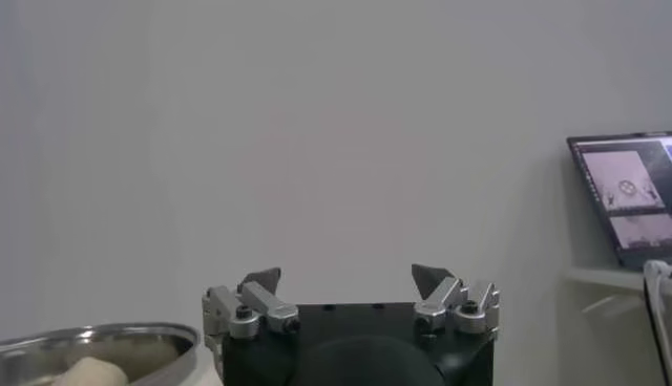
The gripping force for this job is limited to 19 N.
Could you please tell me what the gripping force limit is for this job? The gripping force limit is 19 N.
Give an estimate of the distance between the surface at (295, 242) and the surface at (332, 257). (Unit: centimetres) No need to be exact. 7 cm
Q: distance between the laptop @ (624, 193) and the surface at (114, 256), in centimetres? No need to be exact. 91 cm
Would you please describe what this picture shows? A black gripper with two silver-jointed fingers faces a plain pale wall, with a shiny metal rimmed container holding a pale object at the lower left and a lit screen on the right.
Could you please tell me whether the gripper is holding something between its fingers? No, it isn't.
What's the range from the camera to the laptop @ (624, 193), in centimetres? No need to be exact. 61 cm
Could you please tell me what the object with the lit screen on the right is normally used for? It is normally used for viewing and working with digital content.
